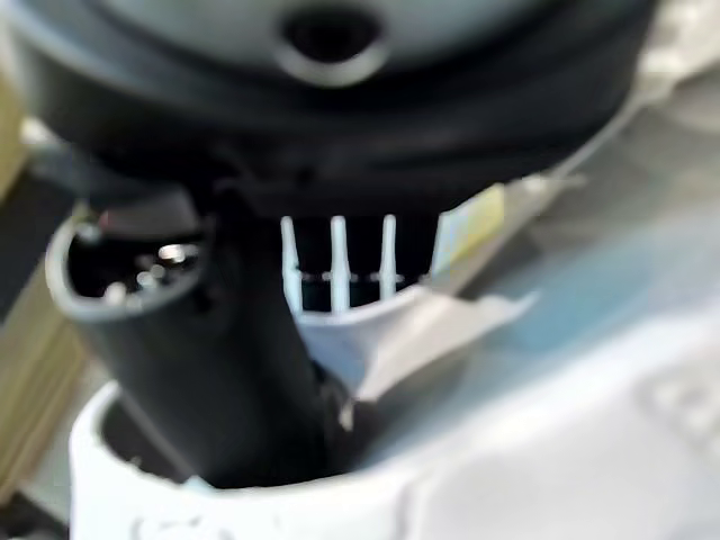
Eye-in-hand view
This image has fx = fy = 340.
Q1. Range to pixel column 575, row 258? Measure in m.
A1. 0.14m

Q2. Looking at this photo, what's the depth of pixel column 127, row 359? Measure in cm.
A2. 6cm

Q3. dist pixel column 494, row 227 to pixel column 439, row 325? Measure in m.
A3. 0.06m

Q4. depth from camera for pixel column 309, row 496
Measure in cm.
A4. 7cm

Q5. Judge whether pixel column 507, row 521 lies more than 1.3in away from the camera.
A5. yes

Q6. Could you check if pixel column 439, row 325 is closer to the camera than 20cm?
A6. yes

